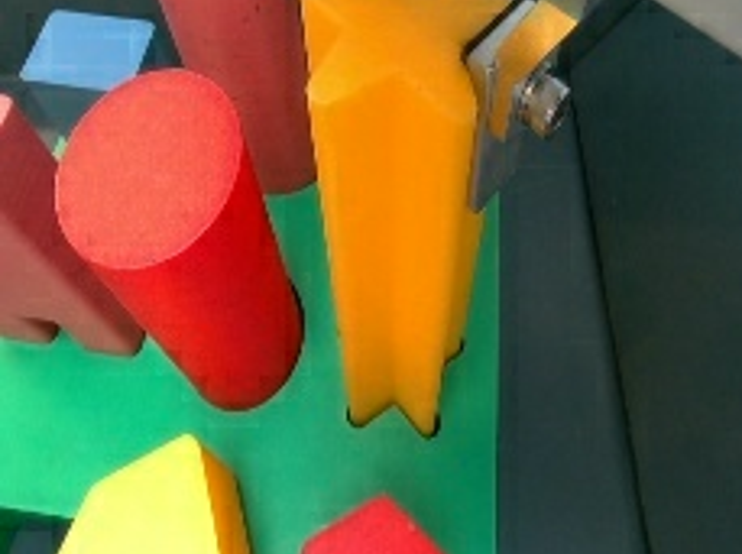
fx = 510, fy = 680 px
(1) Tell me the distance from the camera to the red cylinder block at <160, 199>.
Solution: 13.6 cm
